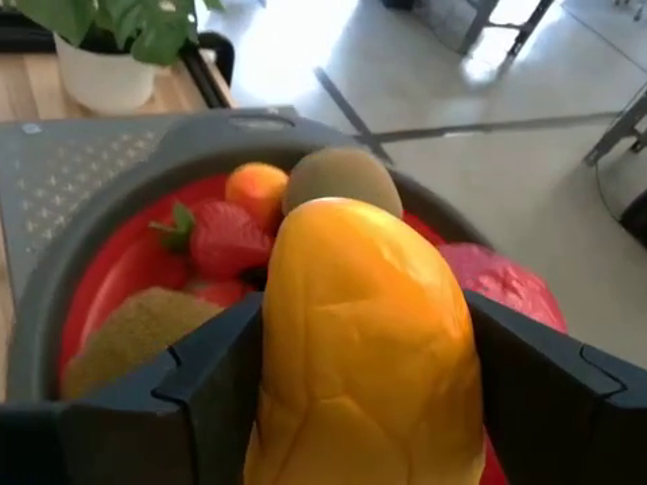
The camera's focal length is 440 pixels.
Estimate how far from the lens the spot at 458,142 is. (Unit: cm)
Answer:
About 221.9 centimetres
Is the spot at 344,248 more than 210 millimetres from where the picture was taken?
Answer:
No
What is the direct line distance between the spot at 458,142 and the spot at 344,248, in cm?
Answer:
About 229.8 centimetres
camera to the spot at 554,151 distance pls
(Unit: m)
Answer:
About 2.448 metres
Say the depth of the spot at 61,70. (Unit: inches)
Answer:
About 18.6 inches
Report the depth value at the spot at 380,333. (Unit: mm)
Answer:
About 80 millimetres
